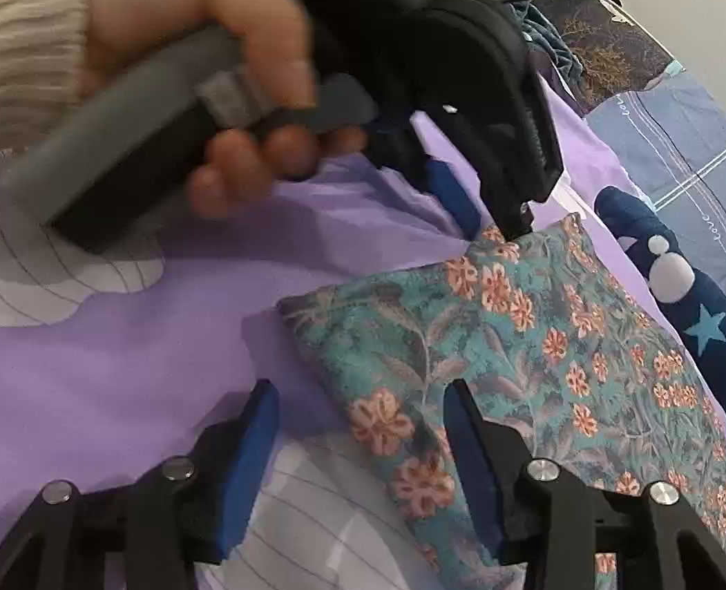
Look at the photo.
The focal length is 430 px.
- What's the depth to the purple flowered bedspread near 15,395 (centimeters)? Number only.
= 7.7
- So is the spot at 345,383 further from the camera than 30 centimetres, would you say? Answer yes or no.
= No.
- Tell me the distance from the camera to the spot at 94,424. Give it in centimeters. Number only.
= 8.7
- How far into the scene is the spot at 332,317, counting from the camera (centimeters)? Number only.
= 12.9
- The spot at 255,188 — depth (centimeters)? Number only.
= 10.4
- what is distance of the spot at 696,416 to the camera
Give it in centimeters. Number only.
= 24.2
